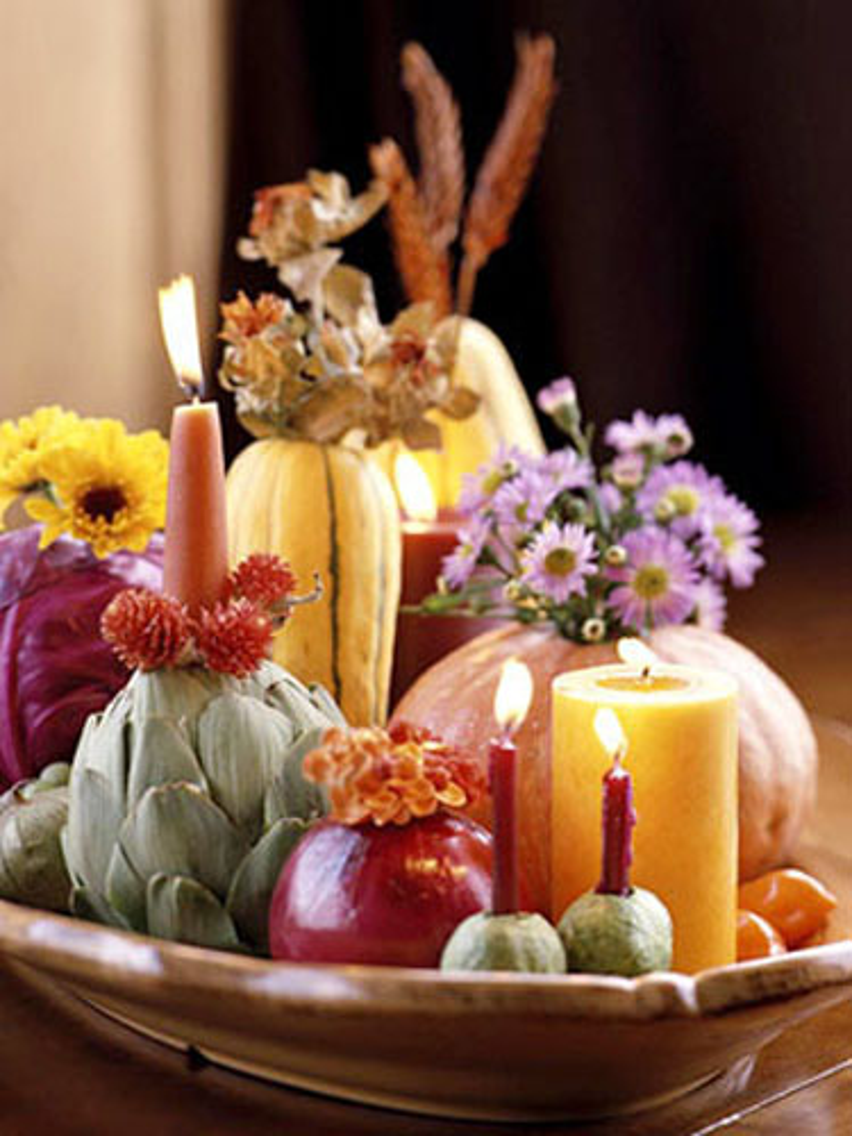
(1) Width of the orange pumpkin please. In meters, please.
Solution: 0.19m
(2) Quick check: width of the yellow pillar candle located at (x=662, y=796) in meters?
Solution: 0.07m
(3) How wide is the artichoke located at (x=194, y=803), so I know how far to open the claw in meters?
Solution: 0.11m
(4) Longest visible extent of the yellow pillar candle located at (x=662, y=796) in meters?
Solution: 0.12m
